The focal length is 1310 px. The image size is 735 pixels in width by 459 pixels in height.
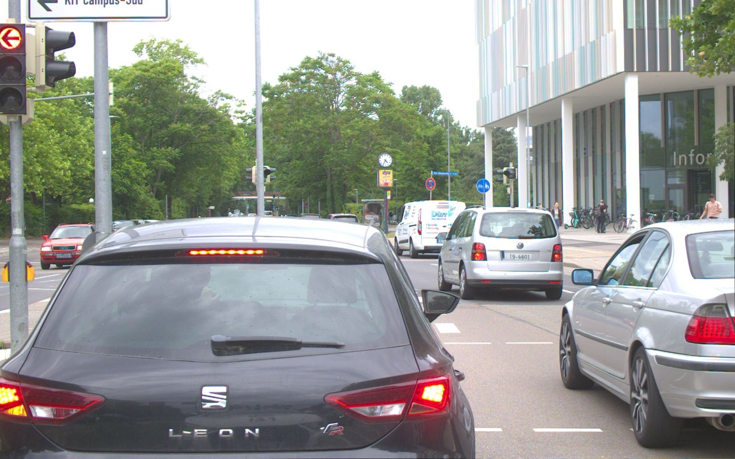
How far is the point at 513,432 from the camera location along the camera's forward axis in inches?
350

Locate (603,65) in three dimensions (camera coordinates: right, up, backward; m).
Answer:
(12.97, 8.60, -71.18)

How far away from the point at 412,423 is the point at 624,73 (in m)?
64.7

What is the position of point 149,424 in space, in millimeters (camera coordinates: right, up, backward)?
(-668, -615, -4074)

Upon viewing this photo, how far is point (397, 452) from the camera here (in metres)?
4.15

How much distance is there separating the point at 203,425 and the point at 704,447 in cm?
380

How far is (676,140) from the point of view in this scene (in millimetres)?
78852

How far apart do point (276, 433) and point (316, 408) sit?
0.16 metres

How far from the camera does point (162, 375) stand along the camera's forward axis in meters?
4.11

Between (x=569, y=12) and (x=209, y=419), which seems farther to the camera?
(x=569, y=12)

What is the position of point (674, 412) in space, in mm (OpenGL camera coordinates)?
(1705, -1027, -7220)

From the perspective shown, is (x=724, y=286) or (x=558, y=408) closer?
(x=724, y=286)

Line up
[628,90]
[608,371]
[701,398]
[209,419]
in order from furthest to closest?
1. [628,90]
2. [608,371]
3. [701,398]
4. [209,419]

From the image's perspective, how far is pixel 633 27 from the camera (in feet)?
216

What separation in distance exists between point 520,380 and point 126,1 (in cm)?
734

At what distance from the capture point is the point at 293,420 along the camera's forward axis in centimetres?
404

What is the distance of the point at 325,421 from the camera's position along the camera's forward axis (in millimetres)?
4052

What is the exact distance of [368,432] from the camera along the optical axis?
4089 millimetres

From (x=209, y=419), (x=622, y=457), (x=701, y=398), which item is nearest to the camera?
(x=209, y=419)

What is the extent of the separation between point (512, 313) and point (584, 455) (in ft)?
37.3

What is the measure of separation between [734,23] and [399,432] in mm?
22157

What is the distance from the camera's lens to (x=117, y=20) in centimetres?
1597

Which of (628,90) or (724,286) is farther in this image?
(628,90)
